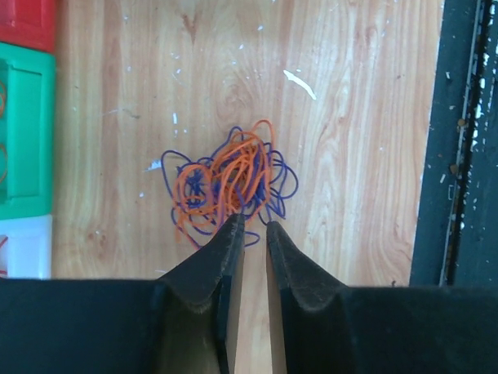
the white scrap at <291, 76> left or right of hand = right
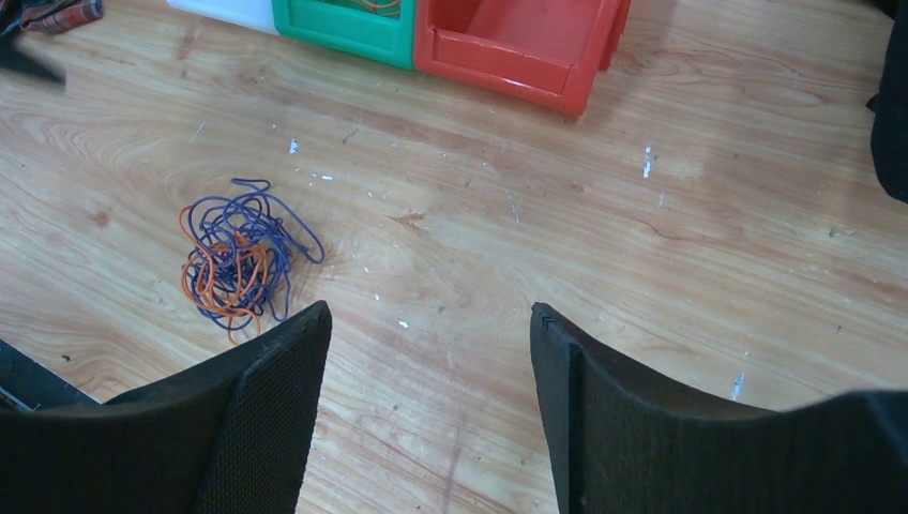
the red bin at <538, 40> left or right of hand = right
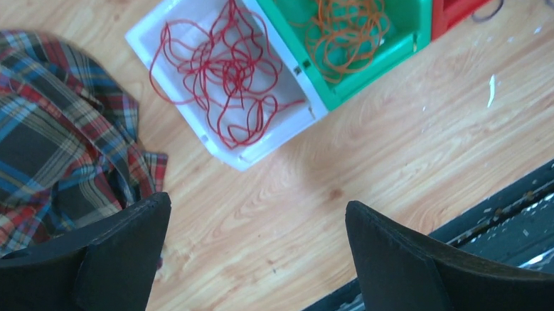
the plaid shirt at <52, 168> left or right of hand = left
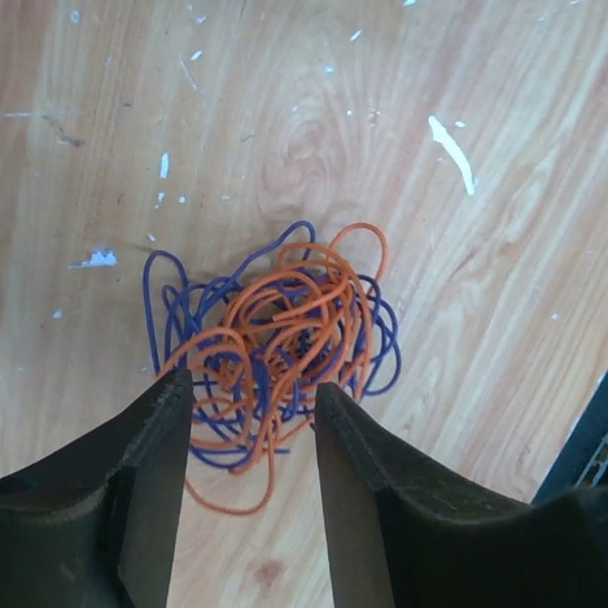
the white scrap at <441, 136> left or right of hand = right
